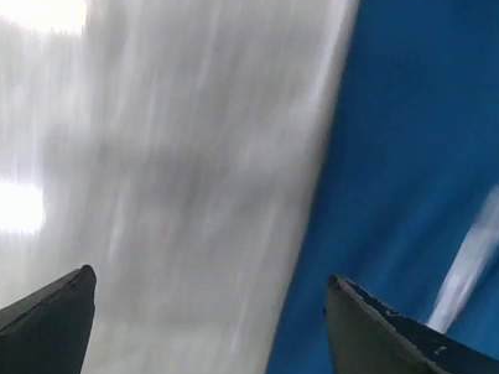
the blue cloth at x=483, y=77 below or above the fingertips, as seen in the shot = above
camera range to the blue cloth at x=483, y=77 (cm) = 22
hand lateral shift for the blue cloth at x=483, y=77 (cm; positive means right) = +12
